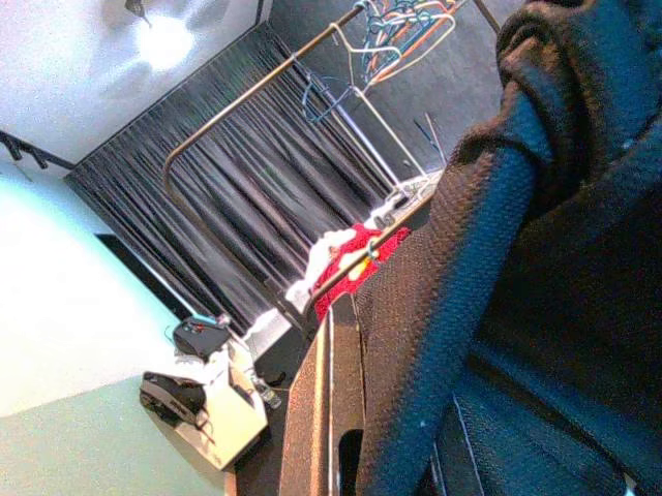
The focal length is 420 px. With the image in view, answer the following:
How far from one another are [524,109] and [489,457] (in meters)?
0.060

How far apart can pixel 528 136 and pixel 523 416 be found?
61mm

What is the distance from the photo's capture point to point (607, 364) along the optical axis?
89 mm

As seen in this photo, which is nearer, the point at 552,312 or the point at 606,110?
the point at 606,110

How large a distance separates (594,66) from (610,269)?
0.034m

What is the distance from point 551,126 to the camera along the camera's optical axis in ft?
0.204

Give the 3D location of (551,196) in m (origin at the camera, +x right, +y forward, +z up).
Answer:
(0.034, 0.065, 0.008)

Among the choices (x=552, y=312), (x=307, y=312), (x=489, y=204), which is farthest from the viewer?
(x=307, y=312)

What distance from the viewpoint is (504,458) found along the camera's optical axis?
77 mm

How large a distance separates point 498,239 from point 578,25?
0.035 meters

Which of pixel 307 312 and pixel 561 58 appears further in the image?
pixel 307 312

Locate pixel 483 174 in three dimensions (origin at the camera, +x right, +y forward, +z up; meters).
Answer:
(0.022, 0.063, 0.011)

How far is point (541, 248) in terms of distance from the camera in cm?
7.1

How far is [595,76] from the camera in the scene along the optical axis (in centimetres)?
6.2

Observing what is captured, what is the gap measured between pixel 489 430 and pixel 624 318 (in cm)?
3.4

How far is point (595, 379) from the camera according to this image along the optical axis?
91 mm

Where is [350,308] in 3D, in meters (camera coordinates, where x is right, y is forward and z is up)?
(0.004, 0.092, -0.013)

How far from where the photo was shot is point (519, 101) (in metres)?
0.065

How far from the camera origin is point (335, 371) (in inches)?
2.98

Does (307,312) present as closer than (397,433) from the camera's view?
No

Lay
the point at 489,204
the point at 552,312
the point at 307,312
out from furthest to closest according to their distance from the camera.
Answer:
1. the point at 307,312
2. the point at 552,312
3. the point at 489,204

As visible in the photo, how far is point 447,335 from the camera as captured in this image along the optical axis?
2.46 inches

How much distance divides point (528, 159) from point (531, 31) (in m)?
0.025
